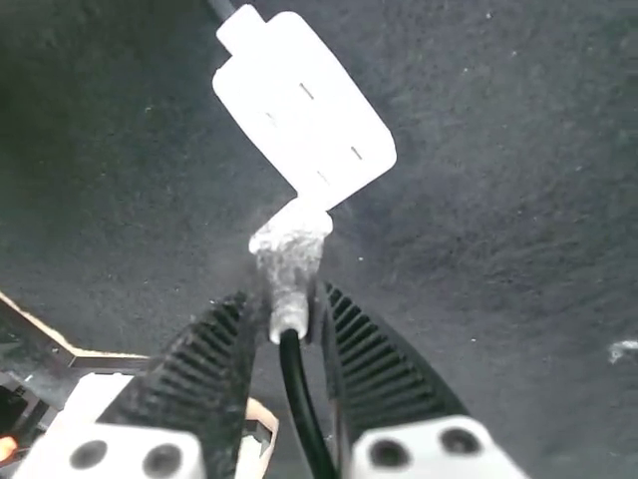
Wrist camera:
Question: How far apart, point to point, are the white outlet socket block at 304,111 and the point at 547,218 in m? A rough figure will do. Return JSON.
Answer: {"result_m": 0.09}

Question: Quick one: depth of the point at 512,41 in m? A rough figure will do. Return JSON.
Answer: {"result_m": 0.12}

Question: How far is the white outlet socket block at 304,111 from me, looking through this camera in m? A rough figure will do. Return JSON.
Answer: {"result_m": 0.14}

